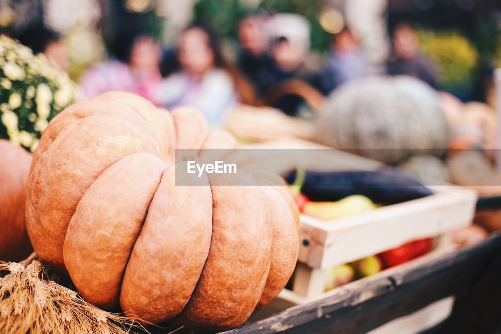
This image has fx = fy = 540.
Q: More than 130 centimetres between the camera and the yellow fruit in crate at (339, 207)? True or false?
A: False.
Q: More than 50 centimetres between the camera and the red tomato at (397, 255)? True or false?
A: True.
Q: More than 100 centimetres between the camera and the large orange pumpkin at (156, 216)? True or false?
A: False.
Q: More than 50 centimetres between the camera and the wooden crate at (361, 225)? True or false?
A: True.
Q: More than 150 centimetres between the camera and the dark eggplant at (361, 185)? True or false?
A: False.
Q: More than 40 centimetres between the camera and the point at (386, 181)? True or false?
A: True.
